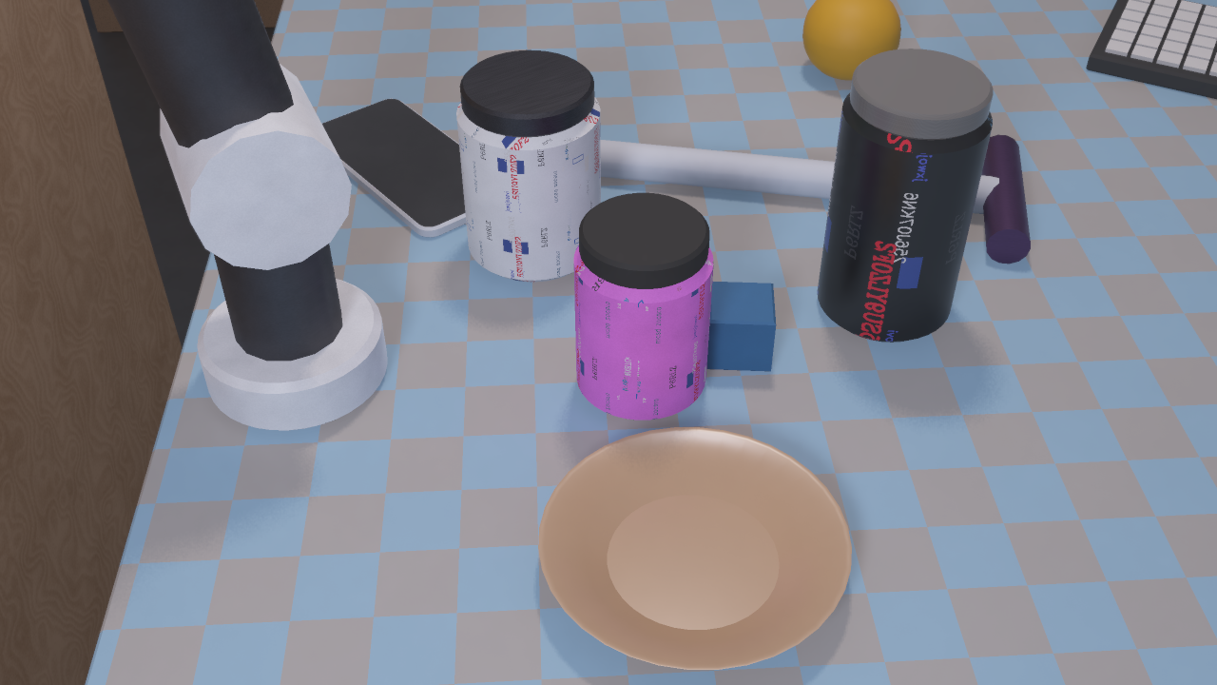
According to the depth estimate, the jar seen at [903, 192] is 0.673 m from the camera.
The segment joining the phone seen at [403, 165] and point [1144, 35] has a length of 0.581 m.
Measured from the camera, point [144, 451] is 1.280 m away.
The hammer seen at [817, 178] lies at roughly 0.841 m from the camera.
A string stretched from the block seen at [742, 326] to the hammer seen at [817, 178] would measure 0.178 m.
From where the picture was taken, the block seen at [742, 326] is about 0.707 m away.
